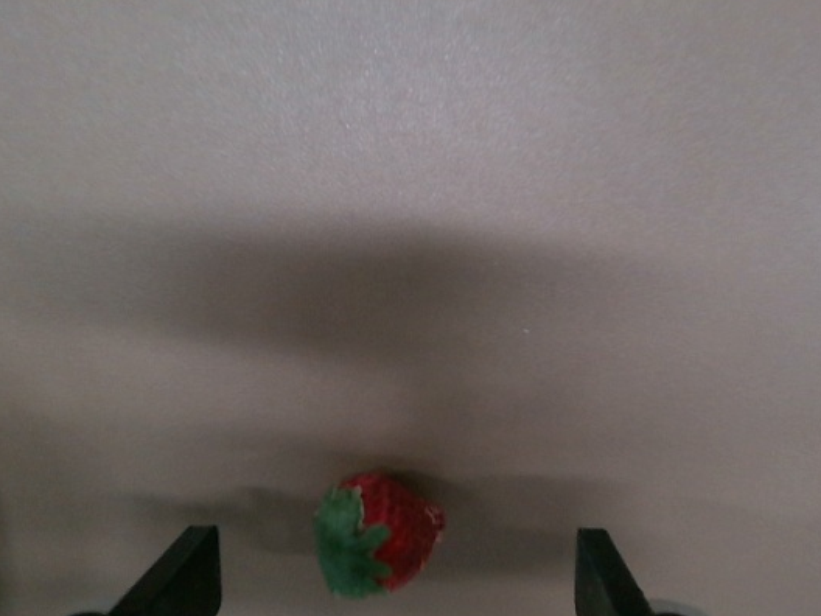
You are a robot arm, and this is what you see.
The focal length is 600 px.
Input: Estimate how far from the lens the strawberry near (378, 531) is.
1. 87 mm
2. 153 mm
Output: 2. 153 mm
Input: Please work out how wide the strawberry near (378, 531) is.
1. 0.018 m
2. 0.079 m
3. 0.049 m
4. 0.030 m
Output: 4. 0.030 m
